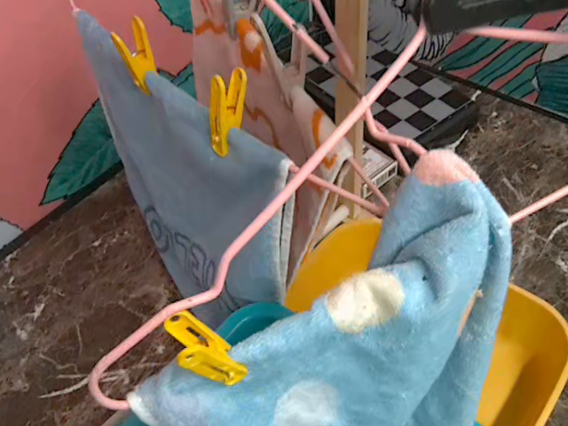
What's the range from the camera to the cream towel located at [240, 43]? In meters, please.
0.482 meters.
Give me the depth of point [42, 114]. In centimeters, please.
71.5 centimeters.
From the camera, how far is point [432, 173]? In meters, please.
0.281 meters.
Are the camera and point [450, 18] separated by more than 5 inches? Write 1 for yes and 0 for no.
1
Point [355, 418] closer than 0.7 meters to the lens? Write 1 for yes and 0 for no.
1
